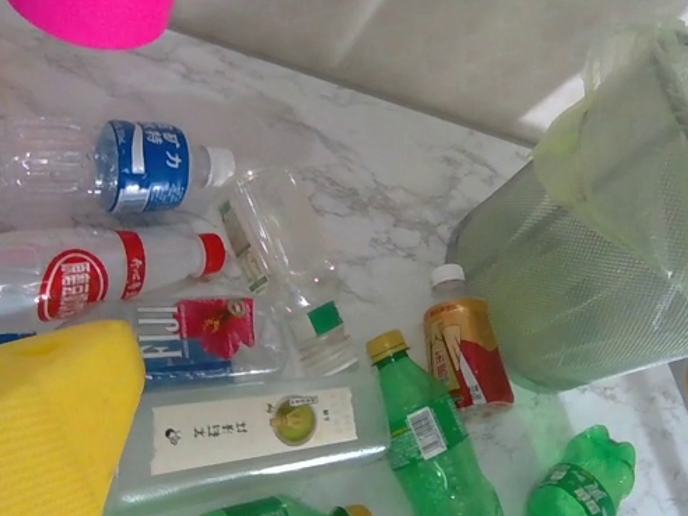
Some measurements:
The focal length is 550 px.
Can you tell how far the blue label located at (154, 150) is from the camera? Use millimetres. Close to 367 mm.
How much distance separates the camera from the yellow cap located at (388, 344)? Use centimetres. Close to 42.1 cm.
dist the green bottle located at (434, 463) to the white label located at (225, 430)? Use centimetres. Close to 15.0 cm.
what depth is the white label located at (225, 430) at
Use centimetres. Looks like 30.5 cm.
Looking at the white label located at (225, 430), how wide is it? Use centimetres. Probably around 3.3 cm.
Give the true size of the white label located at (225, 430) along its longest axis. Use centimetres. Roughly 11.9 cm at its longest.
